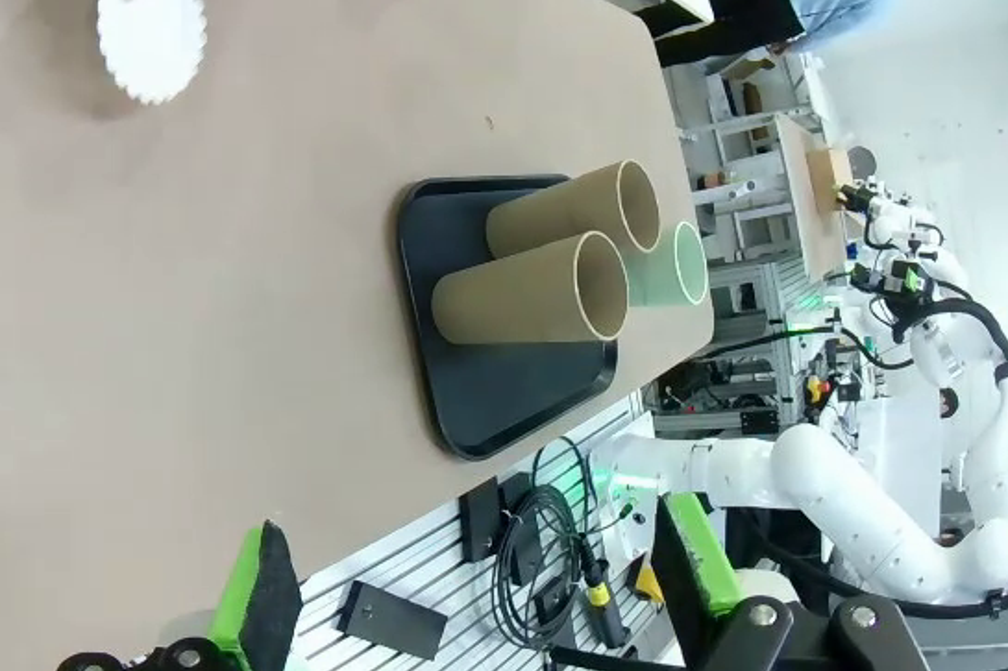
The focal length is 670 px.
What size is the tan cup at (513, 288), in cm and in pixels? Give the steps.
True span ≈ 16.8 cm
Edges: (435, 291), (627, 286)
Apparent span = √((627 − 435)² + (291 − 286)²) = 192 px
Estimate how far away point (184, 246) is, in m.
0.437
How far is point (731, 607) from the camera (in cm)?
9.0
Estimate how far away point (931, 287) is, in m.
0.812
